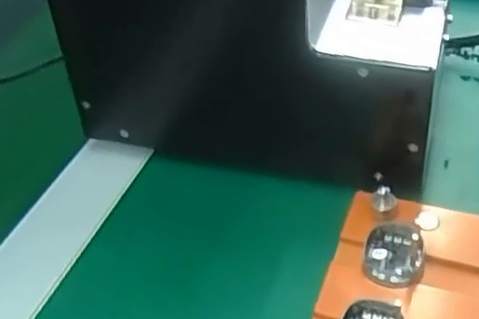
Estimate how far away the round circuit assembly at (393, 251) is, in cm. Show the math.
Endpoints: (393, 222), (393, 287)
Actual span ≈ 2.7 cm
Apparent span = 287 − 222 = 65 px
Focal length ≈ 670 px
Distance = focal length × actual span ÷ apparent span = 670 × 2.7 ÷ 65 = 27.8 cm
